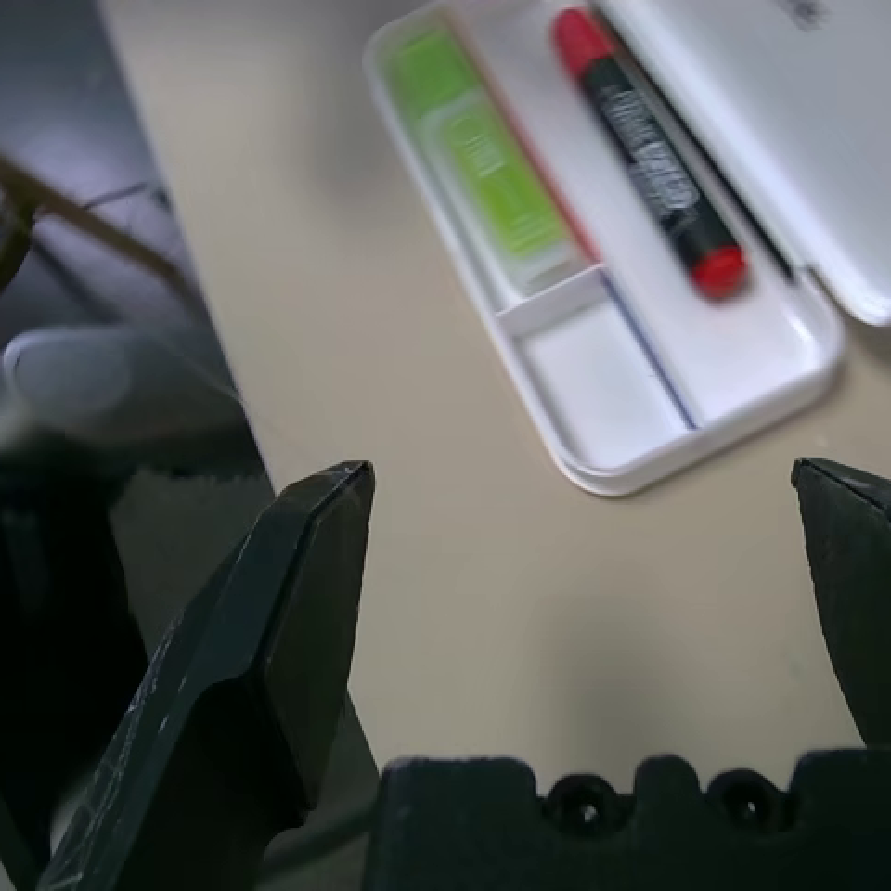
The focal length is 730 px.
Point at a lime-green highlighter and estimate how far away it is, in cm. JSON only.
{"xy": [505, 205], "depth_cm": 23.2}
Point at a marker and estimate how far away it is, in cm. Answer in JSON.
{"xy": [711, 255], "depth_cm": 20.9}
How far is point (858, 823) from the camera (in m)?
0.06
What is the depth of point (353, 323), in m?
0.25
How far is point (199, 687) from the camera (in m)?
0.07
